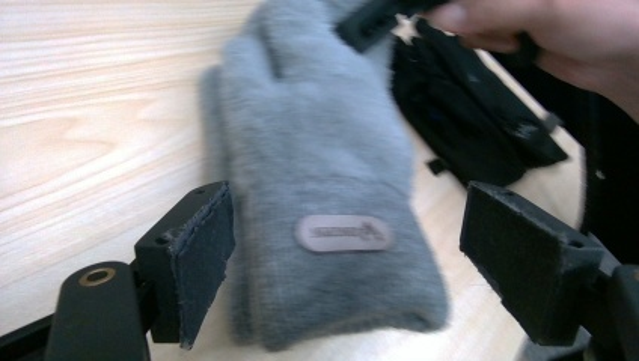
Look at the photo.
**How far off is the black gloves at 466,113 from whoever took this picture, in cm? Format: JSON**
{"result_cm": 30.2}

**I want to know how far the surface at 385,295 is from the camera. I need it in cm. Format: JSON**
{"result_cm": 13.2}

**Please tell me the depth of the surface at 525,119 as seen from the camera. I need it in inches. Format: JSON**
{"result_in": 13.5}

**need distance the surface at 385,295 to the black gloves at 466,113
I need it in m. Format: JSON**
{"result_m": 0.230}

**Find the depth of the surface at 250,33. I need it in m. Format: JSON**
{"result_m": 0.204}

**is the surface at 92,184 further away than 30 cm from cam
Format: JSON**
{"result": false}

